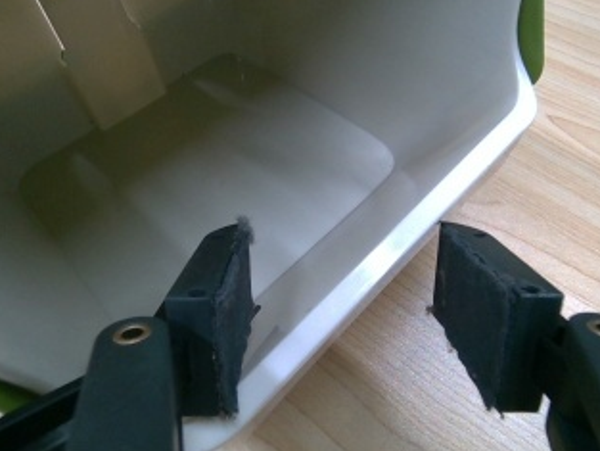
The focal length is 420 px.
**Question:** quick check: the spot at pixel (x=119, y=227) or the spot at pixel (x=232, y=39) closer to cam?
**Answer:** The spot at pixel (x=119, y=227).

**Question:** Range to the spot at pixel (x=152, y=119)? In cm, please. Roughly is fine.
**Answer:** 21 centimetres.

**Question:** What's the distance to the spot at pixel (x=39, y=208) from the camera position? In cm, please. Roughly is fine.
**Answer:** 18 centimetres.

